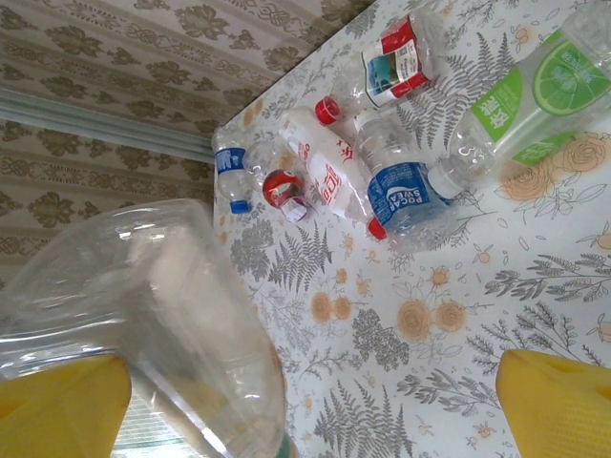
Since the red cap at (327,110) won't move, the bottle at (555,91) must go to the left in the image to meet it.
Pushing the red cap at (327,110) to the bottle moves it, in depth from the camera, closer
